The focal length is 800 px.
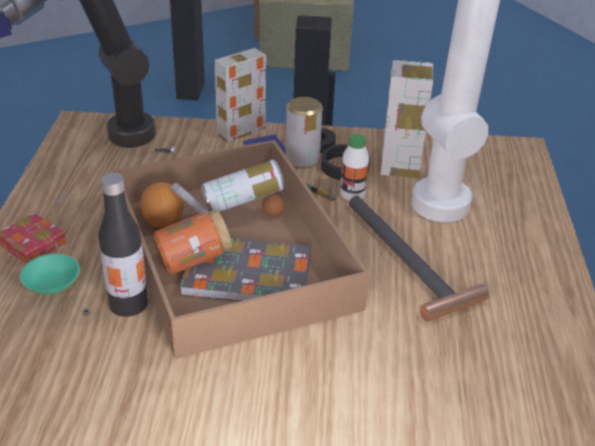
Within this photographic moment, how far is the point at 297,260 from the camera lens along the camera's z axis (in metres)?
1.288

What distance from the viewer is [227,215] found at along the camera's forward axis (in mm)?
1409

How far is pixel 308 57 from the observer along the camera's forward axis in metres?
2.591

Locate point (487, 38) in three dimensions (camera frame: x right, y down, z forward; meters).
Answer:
(0.290, -0.282, 1.237)

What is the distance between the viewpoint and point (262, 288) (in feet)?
4.040

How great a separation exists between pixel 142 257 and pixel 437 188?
53.8cm

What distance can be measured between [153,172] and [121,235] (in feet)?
1.038

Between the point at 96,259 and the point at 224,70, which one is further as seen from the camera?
the point at 224,70

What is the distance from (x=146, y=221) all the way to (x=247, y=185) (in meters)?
0.204

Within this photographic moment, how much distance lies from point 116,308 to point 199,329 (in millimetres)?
155

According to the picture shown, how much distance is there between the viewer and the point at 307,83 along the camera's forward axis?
2647 mm

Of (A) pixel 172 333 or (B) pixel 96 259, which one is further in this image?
(B) pixel 96 259

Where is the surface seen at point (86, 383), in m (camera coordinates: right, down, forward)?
(-0.290, 0.222, 1.094)

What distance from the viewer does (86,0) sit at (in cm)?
139.7

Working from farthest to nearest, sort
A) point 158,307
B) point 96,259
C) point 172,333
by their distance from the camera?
1. point 96,259
2. point 158,307
3. point 172,333

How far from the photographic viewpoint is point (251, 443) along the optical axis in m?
1.025

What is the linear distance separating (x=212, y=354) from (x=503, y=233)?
0.566 m

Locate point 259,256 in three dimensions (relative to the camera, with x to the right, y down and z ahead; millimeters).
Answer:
(-61, 54, 1294)

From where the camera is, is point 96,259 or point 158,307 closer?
point 158,307

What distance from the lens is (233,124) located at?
1.595 meters

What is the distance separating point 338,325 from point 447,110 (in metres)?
0.398

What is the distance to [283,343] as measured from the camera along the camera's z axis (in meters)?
1.168

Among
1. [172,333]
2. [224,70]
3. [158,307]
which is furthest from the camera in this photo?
[224,70]
